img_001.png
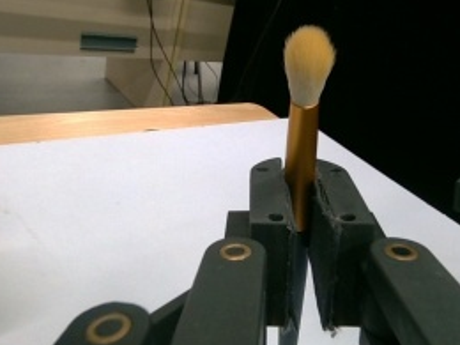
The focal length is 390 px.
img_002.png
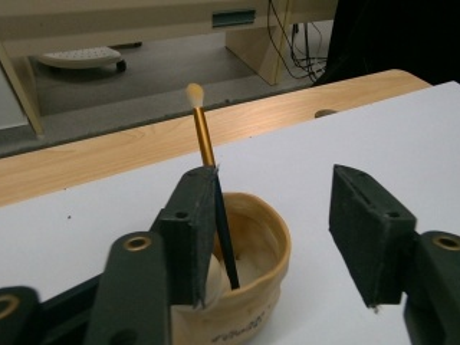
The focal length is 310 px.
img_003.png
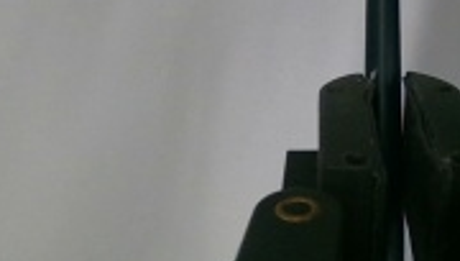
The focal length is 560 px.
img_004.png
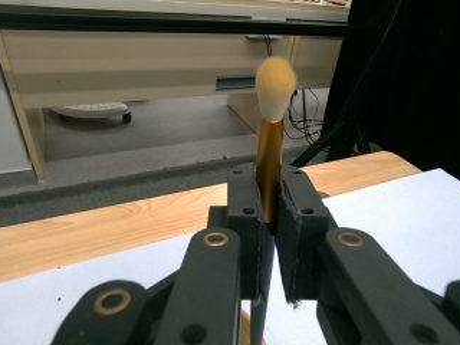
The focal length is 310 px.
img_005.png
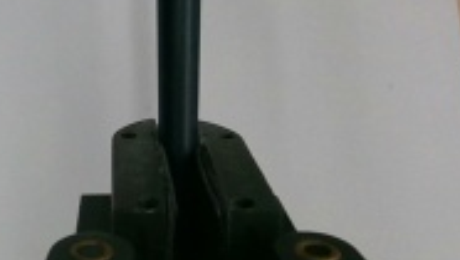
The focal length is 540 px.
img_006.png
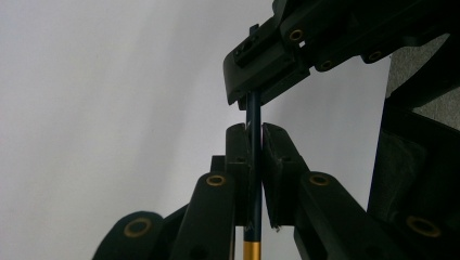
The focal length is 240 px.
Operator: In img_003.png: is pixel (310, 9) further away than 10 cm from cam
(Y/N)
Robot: Y
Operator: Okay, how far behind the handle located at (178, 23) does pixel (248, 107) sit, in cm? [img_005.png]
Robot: 17.0 cm
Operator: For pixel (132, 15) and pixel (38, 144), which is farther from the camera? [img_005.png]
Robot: pixel (132, 15)
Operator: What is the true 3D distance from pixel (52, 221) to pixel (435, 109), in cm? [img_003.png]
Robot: 16.7 cm
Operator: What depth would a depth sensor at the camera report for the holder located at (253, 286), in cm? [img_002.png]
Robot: 15.6 cm
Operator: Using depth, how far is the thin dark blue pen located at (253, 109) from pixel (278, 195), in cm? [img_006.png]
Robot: 3.6 cm
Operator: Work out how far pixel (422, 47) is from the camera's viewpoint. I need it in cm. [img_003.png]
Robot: 20.1 cm
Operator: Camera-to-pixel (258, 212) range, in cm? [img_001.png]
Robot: 8.4 cm
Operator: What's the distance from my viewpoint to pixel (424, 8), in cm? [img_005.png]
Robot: 40.3 cm
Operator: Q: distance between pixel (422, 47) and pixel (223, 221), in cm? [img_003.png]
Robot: 9.8 cm
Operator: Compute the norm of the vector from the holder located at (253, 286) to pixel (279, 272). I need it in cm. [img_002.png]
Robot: 1.7 cm
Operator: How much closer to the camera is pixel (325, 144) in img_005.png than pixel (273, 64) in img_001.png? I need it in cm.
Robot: 121.1 cm
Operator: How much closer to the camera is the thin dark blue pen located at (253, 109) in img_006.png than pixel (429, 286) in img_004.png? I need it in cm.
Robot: 23.5 cm
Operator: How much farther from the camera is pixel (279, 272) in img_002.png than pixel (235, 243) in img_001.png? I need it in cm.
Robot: 9.1 cm
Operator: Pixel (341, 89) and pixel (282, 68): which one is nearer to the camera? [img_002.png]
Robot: pixel (341, 89)
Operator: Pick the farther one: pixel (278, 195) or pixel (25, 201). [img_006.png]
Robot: pixel (25, 201)
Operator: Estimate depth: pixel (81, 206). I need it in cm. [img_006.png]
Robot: 19.1 cm
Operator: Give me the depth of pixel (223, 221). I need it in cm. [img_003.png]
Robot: 20.7 cm
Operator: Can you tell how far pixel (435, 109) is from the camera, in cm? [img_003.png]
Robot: 8.6 cm
